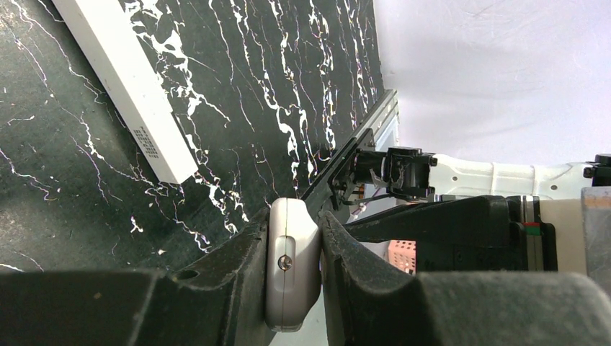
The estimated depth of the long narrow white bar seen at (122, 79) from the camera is 19.9 centimetres.
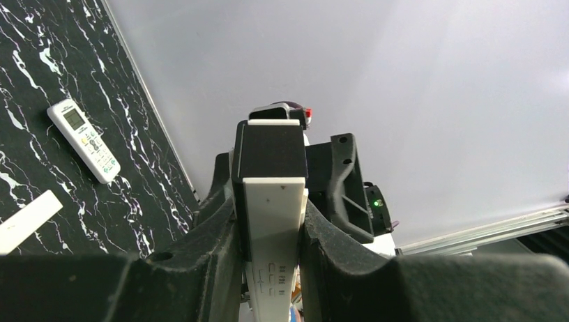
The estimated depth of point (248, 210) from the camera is 9.7 centimetres.
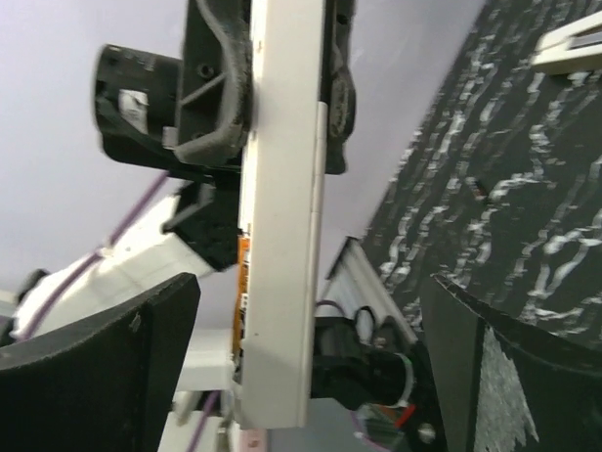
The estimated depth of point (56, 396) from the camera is 7.4 centimetres.
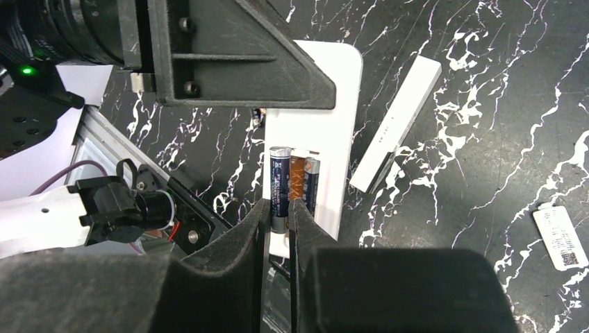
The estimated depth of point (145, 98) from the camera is 54.6 centimetres.
